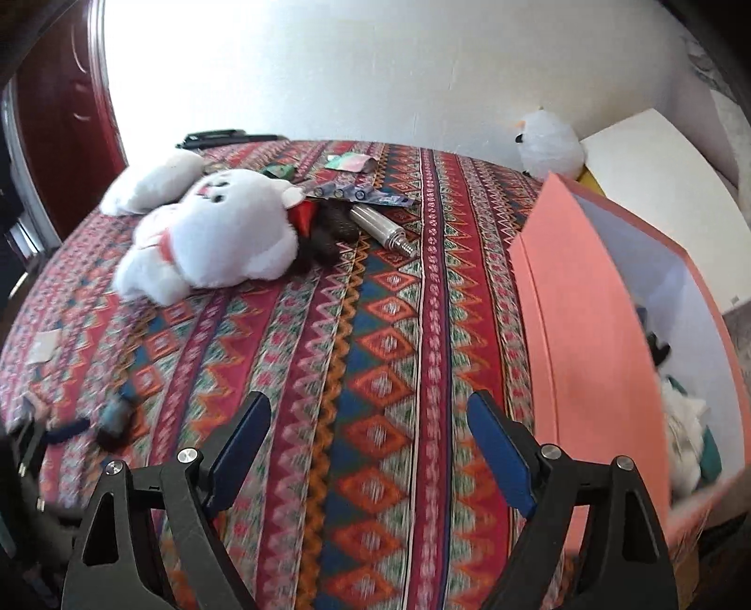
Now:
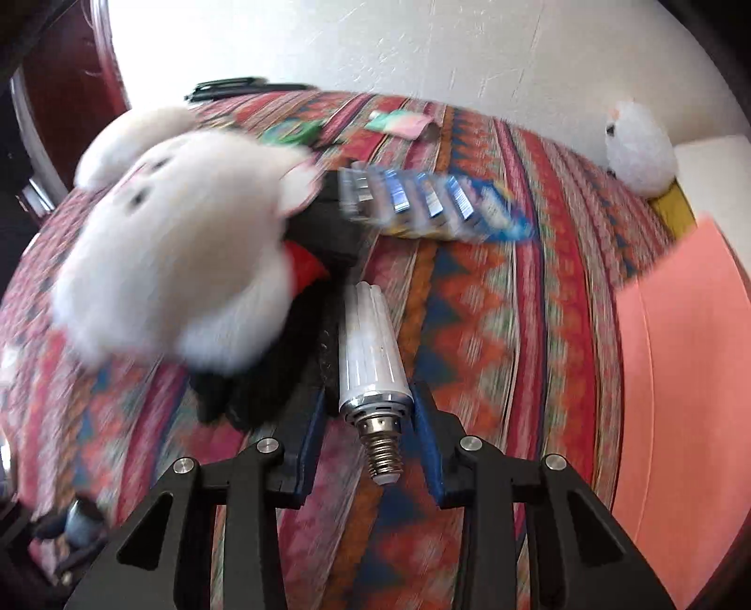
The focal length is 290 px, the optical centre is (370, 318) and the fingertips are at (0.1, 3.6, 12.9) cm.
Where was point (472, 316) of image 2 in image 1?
[395, 264]
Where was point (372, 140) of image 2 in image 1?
[330, 174]
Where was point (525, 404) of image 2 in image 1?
[433, 305]
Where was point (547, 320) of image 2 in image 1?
[447, 264]
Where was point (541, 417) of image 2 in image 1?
[447, 311]
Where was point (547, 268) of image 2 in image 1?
[447, 237]
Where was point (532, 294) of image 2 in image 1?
[434, 251]
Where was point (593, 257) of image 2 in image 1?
[489, 228]
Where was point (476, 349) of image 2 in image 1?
[397, 280]
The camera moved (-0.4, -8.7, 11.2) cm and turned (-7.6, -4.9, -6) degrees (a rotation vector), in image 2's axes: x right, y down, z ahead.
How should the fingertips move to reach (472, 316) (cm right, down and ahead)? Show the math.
Same point in image 1: (395, 264)
Lens distortion: small
Without the rotation = (395, 264) rotated by (7.6, 4.9, 6) degrees = (429, 226)
Parallax in y = 226 − 316 = -90 px
Pixels from centre = 226 − 318 = -92 px
Depth = (focal length × move down − pixels from centre × move ahead) / parallax = (290 × (-8.7) − (-92) × 11.2) / (-90) = (-2523 − (-1030.4)) / (-90) = -1492.6 / (-90) = 16.6 cm
Right of the camera ≈ 6.2 cm
Down from the camera ≈ -0.2 cm
Offset = (right, down, depth) − fingertips = (6.2, -0.2, 16.6) − (0.1, 3.6, 12.9) = (6.1, -3.8, 3.7) cm
Between the fingers? no
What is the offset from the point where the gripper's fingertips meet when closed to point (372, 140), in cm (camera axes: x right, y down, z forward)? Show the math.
Same point in image 1: (330, 174)
Lens distortion: too large to triangulate
Depth ≈ 25.7 cm
Right of the camera ≈ 0.3 cm
Down from the camera ≈ -18.4 cm
Offset = (right, down, depth) − fingertips = (0.3, -18.4, 25.7) − (0.1, 3.6, 12.9) = (0.2, -22.0, 12.8) cm
Between the fingers? no
